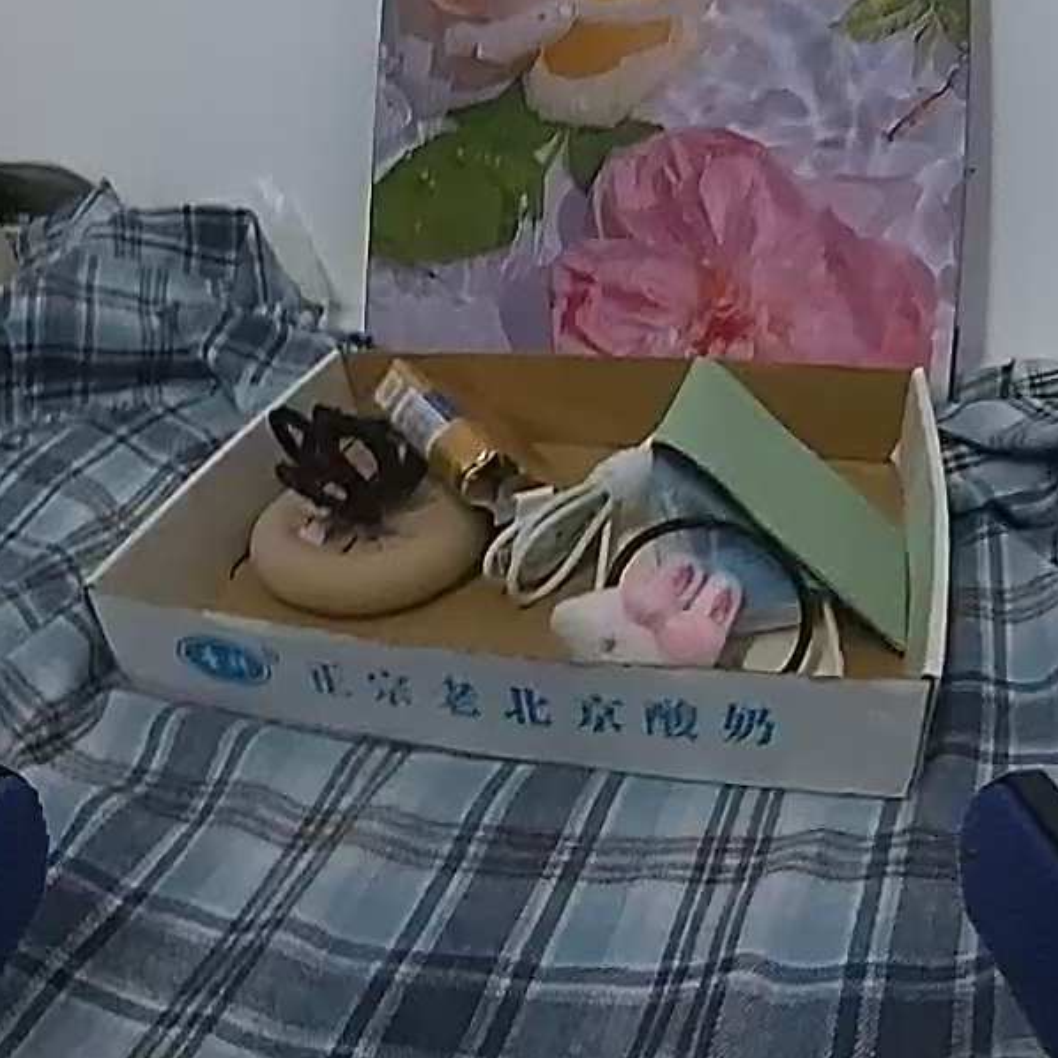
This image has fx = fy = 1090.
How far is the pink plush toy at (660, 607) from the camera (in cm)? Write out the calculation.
Physical size ≈ 5.0 cm
Endpoints: (558, 603), (738, 610)
Apparent size = sqrt((738 - 558)^2 + (610 - 603)^2) = 180 px
Distance = focal length * physical size / apparent size = 1090 * 5.0 / 180 = 30.3 cm
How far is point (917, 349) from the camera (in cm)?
42.8
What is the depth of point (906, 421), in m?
0.379
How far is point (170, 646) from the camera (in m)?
0.308
